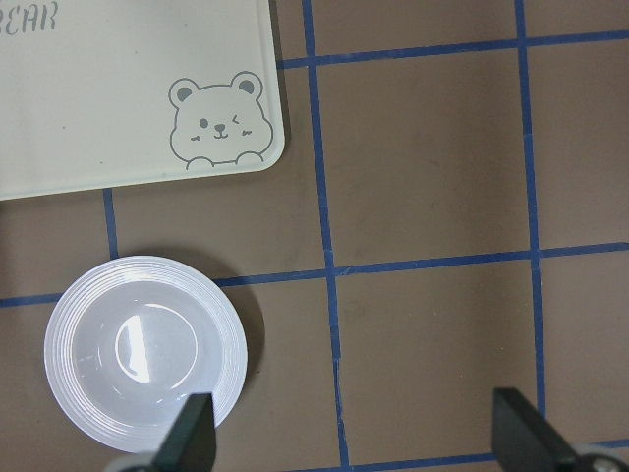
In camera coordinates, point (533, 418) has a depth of 4.9 in.
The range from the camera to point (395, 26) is 20.0 in.
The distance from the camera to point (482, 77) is 20.2 in.
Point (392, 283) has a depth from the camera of 20.9 in.
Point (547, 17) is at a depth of 20.0 in.
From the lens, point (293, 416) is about 21.4 in away.
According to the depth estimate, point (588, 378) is 21.4 in from the camera.
